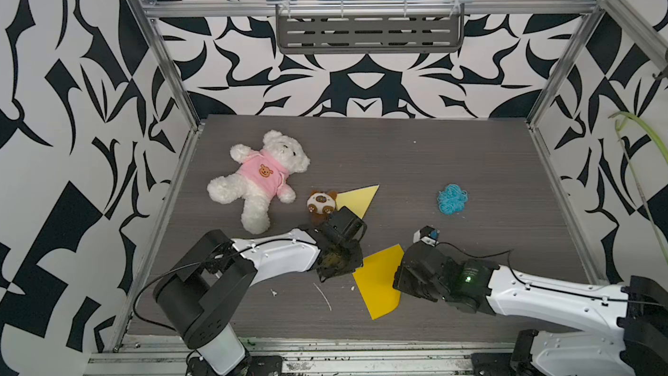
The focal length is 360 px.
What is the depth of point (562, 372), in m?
0.627
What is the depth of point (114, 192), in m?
0.865
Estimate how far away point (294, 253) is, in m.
0.583
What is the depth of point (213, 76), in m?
1.126
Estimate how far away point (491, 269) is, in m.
0.592
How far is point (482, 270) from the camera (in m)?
0.603
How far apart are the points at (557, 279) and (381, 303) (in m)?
0.426
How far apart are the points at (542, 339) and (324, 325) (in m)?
0.446
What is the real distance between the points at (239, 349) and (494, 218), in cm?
72.1
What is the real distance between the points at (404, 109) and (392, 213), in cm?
41.0
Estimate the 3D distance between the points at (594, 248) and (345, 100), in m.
0.843
